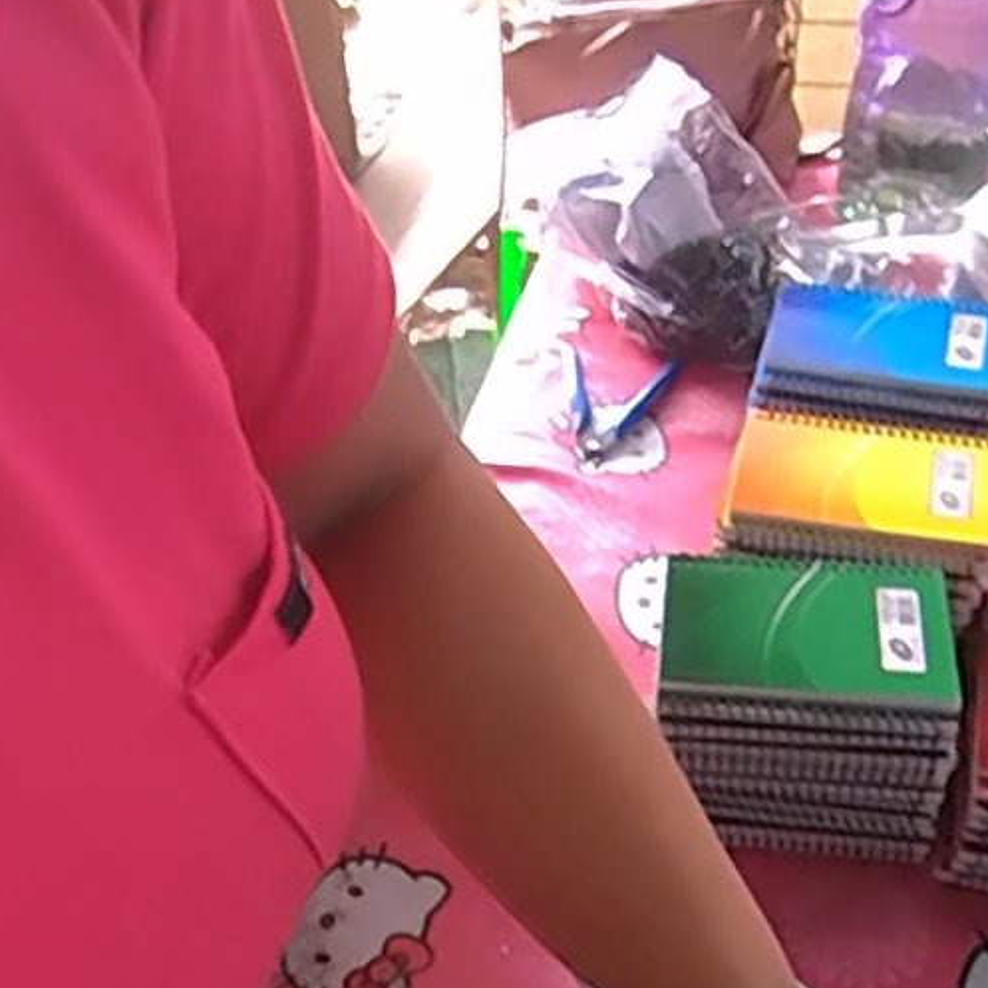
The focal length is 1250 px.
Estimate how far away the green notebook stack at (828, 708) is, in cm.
62.1
